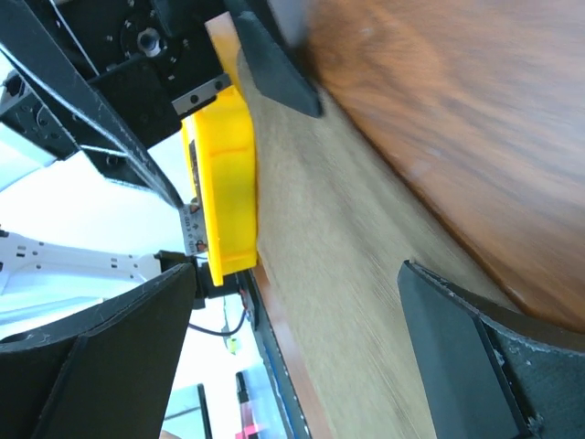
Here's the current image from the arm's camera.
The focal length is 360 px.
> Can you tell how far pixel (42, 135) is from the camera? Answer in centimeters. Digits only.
27.8
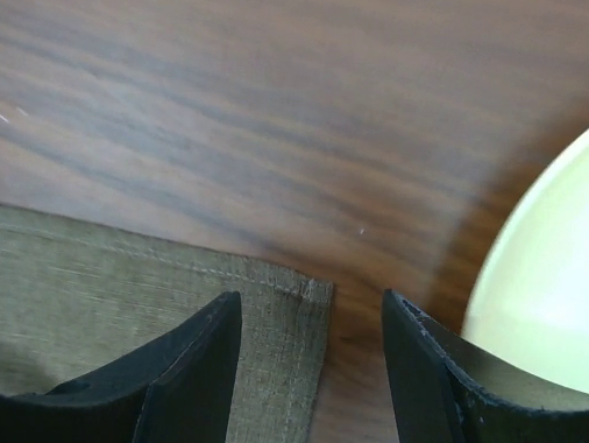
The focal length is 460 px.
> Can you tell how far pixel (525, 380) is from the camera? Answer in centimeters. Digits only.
7.4
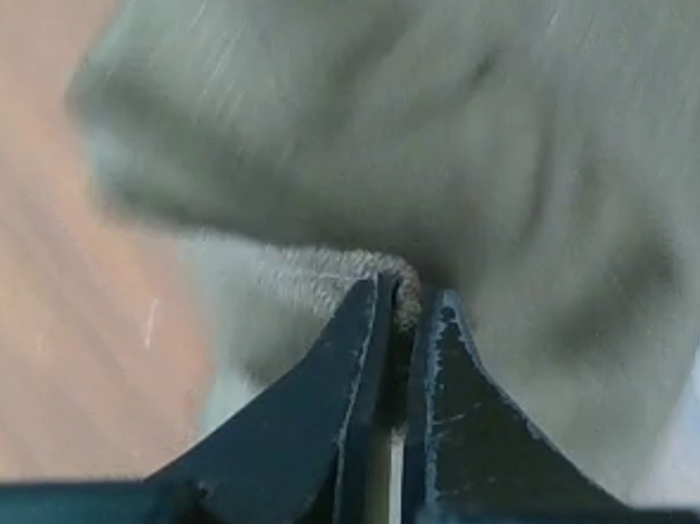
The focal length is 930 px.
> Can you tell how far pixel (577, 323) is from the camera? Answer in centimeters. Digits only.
21.6
